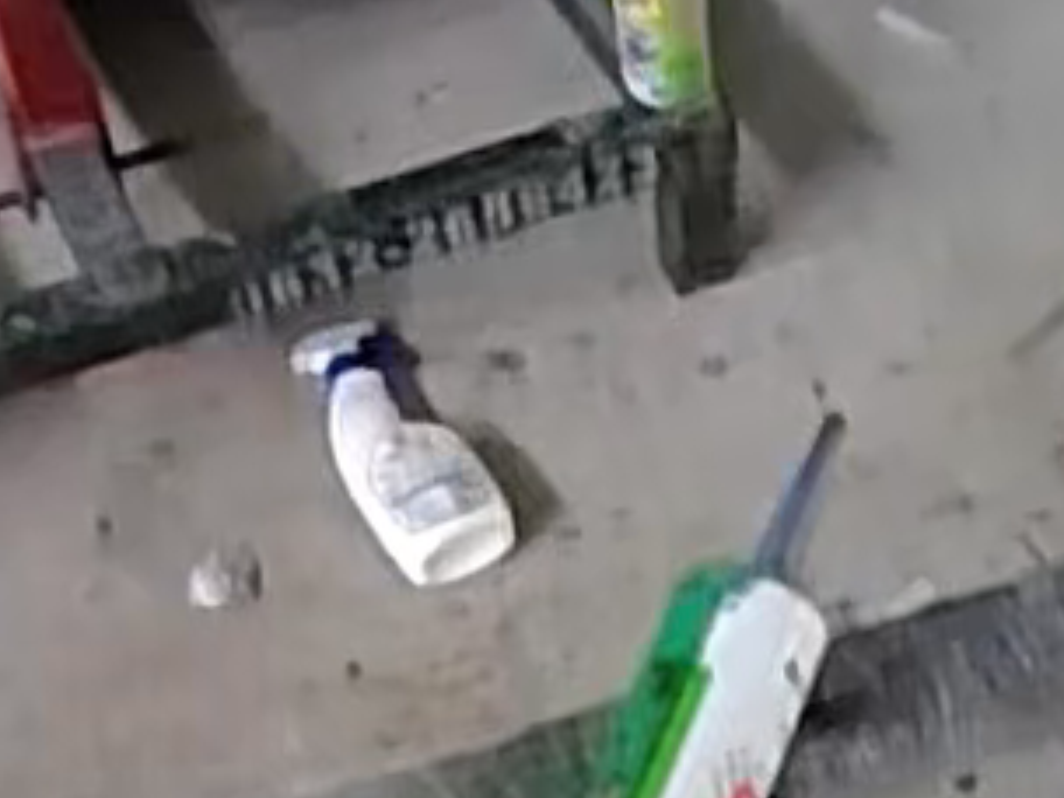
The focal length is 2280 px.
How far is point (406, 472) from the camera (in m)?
1.690
